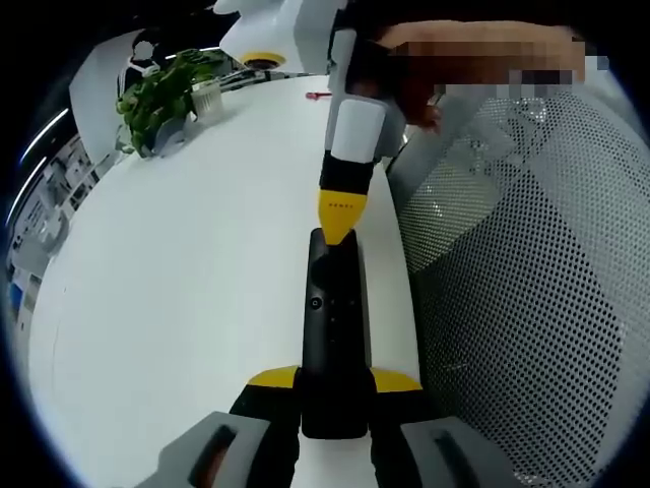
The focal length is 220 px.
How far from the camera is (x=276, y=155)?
11.28 inches

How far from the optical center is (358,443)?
0.318ft

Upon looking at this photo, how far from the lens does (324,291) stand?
13.4 centimetres

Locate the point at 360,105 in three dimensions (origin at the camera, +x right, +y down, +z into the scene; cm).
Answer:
(1.0, -6.6, 7.3)

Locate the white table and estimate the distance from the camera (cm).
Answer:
[183,264], 17.5 cm

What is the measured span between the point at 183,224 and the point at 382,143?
237 mm

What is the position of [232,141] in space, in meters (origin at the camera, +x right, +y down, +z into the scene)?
(-0.206, -0.236, 0.341)

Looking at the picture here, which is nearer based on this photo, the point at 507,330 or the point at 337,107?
the point at 337,107

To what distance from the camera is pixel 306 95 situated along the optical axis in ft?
1.749

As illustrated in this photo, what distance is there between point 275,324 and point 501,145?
0.222 m

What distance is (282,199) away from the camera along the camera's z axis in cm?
22.2

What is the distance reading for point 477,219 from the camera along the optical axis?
0.143 meters

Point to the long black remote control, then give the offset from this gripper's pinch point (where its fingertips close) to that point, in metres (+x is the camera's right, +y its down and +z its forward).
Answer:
[334, 324], offset (0.002, -0.013, -0.002)

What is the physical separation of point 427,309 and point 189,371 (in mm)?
199

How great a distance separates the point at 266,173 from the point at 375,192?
0.473ft

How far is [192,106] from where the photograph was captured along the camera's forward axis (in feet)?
1.215

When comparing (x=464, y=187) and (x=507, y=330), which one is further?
(x=464, y=187)

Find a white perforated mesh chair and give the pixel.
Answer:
(519, 264)

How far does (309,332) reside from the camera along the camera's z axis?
0.121 metres

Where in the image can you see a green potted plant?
[163, 93]

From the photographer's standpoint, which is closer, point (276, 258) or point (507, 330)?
point (507, 330)
